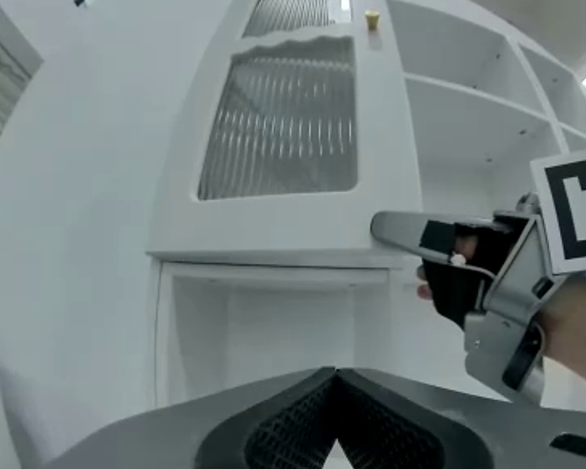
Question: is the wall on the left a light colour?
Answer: yes, it's white

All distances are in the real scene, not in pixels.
Question: Point (x=329, y=360) from point (x=372, y=237), distance?
Answer: I get 32.9 cm.

Question: What's the z-distance of the point @ (x=284, y=129) from the camera?
Answer: Looks like 29.3 cm.

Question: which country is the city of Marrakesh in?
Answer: Marrakesh is in Morocco.

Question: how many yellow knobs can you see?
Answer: There is one yellow knob.

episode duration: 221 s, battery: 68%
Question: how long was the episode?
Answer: 221 s

Question: Any idea how far the point @ (x=284, y=129) is from point (x=274, y=315)?
Answer: 33.1 cm or so.

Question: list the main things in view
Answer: white cabinet, ribbed glass door, open shelves, grippers, a hand, black-and-white marker

